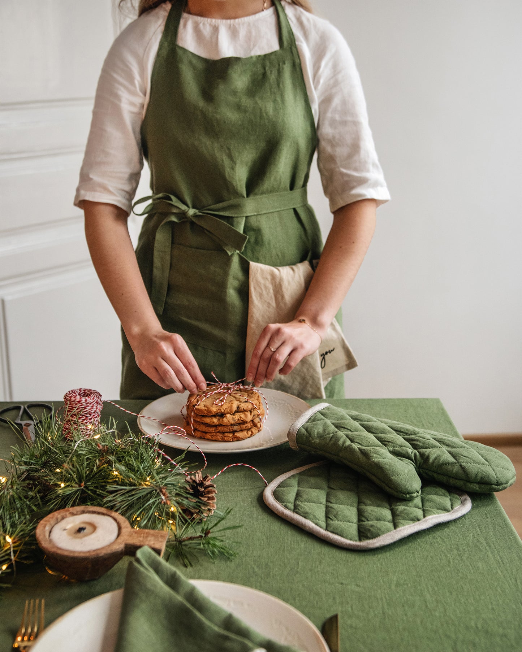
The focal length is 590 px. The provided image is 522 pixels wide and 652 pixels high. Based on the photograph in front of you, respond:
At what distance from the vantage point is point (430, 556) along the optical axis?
2.12 ft

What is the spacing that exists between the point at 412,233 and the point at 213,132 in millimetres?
1495

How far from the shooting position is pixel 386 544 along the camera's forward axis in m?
0.65

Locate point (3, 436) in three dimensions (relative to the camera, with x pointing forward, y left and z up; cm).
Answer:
(95, 42, -18)

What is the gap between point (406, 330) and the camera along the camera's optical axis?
255cm

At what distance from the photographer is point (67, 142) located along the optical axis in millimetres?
2160

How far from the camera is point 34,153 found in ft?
6.69

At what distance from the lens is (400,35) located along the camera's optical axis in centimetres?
227

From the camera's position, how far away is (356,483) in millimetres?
772

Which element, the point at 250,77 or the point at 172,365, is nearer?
the point at 172,365

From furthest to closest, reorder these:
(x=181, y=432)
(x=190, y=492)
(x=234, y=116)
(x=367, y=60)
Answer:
(x=367, y=60), (x=234, y=116), (x=181, y=432), (x=190, y=492)

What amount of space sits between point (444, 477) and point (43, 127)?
6.16 feet

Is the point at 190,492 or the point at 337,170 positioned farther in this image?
the point at 337,170

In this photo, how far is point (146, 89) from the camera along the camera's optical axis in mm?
1156

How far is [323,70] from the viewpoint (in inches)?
45.8

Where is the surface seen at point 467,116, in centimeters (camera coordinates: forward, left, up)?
(233, -82, 83)

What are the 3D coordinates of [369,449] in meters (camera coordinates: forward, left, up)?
(0.77, -0.14, -0.16)

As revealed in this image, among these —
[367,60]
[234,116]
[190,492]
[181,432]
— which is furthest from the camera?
[367,60]

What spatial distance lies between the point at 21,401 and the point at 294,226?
637 millimetres

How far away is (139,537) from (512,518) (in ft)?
6.64

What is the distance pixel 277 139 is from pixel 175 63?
0.25m

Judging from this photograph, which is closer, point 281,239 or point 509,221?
point 281,239

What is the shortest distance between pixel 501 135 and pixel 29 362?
2000mm
